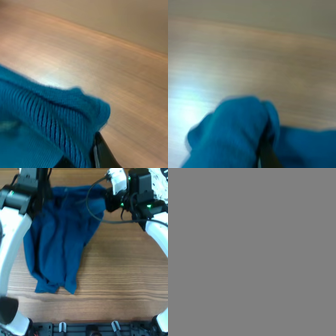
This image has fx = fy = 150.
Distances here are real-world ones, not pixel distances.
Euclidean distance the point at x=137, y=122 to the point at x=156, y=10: 22 centimetres
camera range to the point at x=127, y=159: 28 centimetres
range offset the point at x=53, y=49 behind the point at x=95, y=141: 39 centimetres
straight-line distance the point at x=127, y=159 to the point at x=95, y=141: 24 centimetres
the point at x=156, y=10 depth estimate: 29 centimetres
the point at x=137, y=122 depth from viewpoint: 30 centimetres
